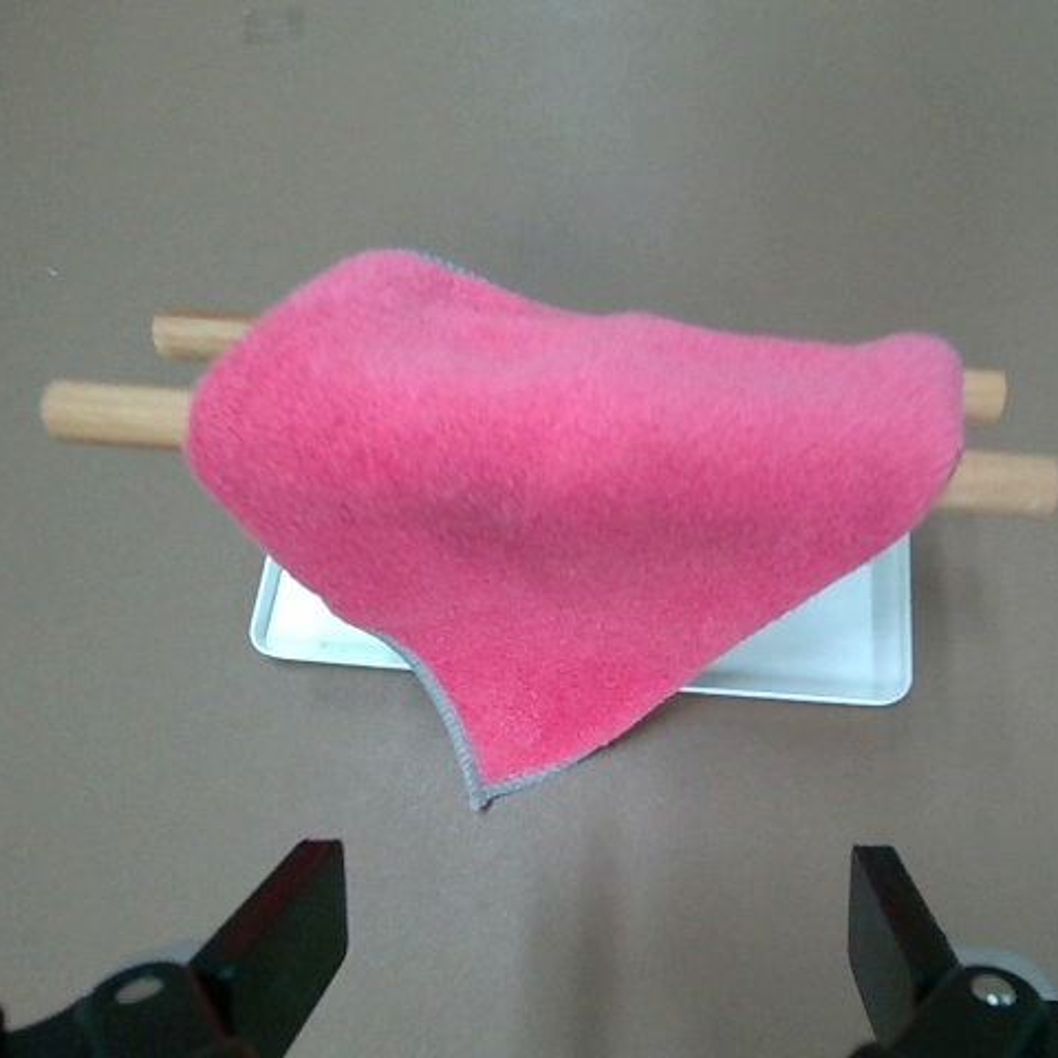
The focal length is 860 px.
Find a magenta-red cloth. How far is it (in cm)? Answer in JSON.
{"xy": [556, 501], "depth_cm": 19.4}
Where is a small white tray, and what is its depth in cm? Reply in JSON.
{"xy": [840, 649], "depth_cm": 30.5}
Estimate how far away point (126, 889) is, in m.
0.285
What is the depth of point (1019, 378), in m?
0.347
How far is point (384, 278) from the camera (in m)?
0.214
